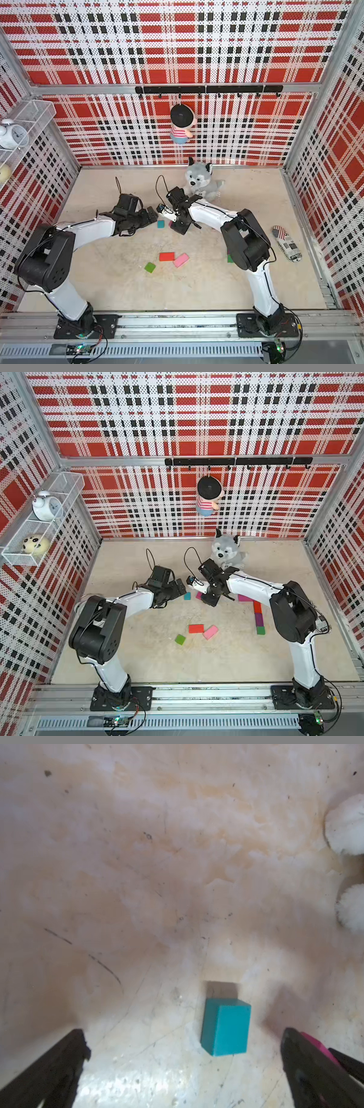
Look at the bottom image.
Prompt: What distance along the pointing axis separates the jaws from the teal block at column 225, row 1028?
Response: 2.7 cm

Prompt: Left/right offset of the teal block at column 225, row 1028 with respect to the end effector?
Response: right by 2.9 cm

